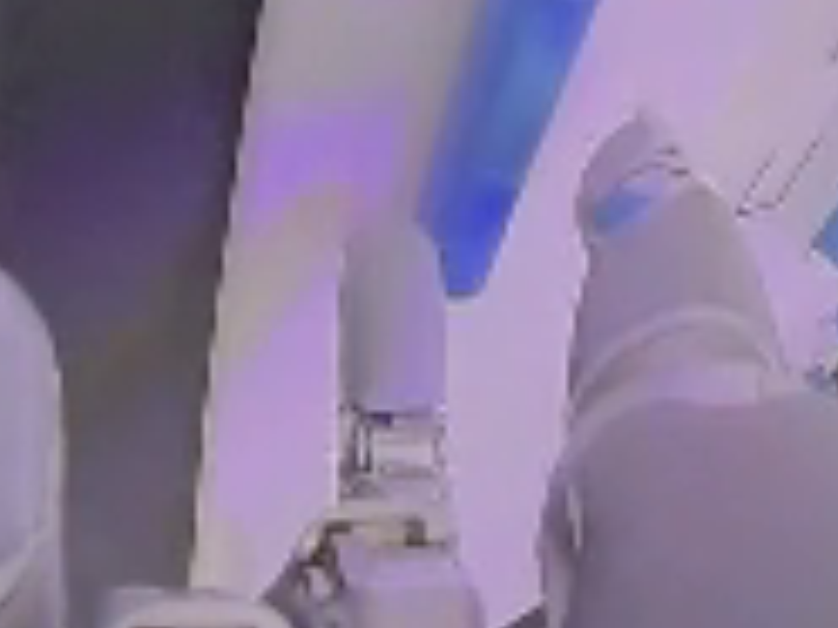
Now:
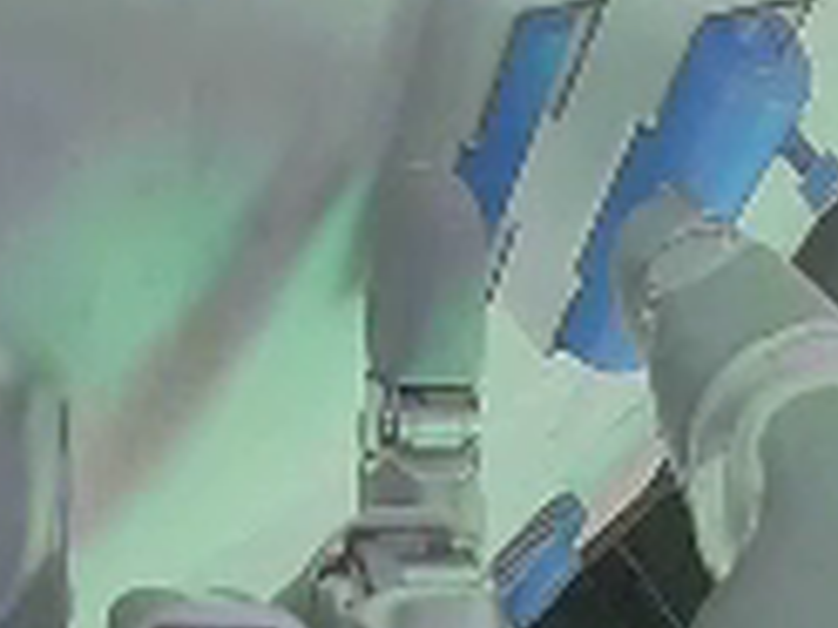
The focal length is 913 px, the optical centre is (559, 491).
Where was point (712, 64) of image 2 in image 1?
out of view
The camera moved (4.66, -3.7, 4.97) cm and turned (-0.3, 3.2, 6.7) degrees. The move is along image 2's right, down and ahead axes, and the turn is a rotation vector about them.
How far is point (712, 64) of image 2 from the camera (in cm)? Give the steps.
In image 1: out of view, so can't triangulate
Depth ≈ 13.2 cm
